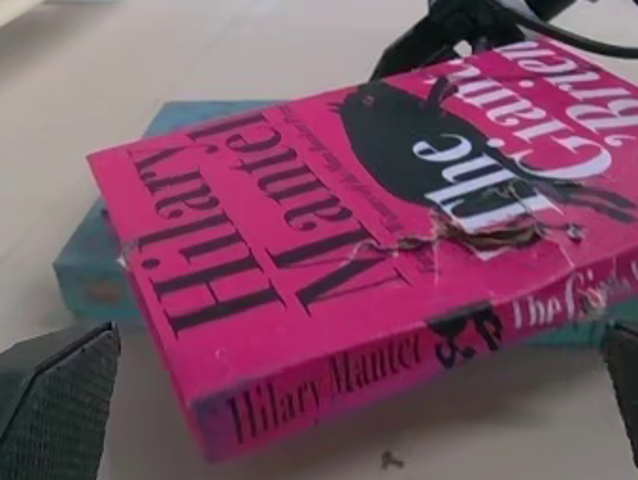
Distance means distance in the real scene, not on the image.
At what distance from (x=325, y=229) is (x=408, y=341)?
0.056 meters

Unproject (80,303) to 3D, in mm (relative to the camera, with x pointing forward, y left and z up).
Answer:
(299, 97, -26)

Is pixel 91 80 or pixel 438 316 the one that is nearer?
pixel 438 316

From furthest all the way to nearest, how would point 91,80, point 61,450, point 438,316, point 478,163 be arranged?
1. point 91,80
2. point 478,163
3. point 438,316
4. point 61,450

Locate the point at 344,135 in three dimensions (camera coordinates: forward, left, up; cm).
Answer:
(30.4, -1.0, 4.2)

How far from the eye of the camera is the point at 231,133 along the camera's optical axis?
31.2cm

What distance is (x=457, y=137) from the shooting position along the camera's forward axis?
0.976 feet

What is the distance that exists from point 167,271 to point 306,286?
0.149ft

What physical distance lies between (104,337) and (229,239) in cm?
15.2

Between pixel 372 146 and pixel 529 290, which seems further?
pixel 372 146

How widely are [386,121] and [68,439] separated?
247mm

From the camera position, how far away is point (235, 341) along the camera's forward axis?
205 mm

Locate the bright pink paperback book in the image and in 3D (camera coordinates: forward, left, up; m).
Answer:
(442, 252), at (0.235, -0.038, -0.004)

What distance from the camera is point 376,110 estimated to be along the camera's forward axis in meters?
0.320

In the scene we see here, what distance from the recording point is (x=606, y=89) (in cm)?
32.2

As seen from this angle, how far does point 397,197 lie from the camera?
263mm

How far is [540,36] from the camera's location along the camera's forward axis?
394mm

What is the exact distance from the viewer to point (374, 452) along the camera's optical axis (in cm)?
23.6
